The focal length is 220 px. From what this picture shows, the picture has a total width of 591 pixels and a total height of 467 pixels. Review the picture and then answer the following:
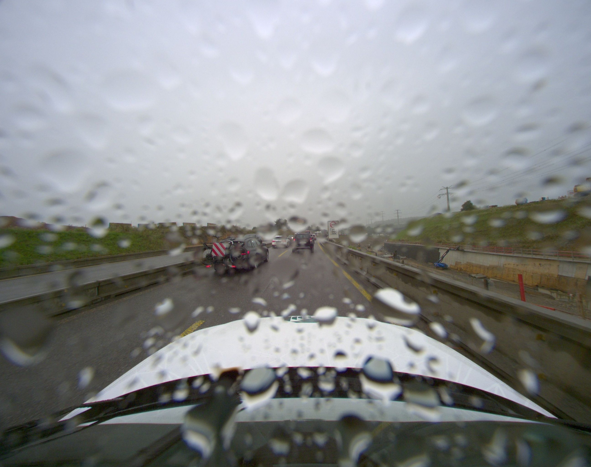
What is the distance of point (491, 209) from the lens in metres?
75.9

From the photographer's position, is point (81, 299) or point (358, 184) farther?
point (358, 184)

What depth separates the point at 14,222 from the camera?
27.5m

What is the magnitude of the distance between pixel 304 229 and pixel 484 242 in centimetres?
5341

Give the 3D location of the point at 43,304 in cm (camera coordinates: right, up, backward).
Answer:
(-495, -138, -428)

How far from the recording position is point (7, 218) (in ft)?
90.2

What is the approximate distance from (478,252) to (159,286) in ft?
208

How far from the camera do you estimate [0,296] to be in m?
6.09

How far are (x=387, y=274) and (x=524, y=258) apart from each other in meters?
50.2

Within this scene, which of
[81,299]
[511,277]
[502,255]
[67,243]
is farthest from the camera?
[502,255]

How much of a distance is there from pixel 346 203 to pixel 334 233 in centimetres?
357

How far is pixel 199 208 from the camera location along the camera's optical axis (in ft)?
25.7

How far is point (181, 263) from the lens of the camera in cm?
763

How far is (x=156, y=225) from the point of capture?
3707 cm

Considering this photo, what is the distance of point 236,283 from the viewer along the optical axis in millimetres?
7966

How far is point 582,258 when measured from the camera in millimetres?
29580

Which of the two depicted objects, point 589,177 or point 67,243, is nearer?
point 67,243

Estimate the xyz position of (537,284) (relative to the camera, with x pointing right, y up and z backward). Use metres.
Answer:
(38.60, -8.33, -35.92)

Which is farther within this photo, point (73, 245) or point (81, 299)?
point (73, 245)

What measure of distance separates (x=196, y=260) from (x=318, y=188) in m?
19.2

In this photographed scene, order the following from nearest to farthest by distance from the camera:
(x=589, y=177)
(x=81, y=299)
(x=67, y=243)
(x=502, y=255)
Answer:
(x=81, y=299) < (x=67, y=243) < (x=502, y=255) < (x=589, y=177)

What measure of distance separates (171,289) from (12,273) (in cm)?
414

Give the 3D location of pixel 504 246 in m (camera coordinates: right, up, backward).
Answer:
(43.83, -2.97, -47.31)
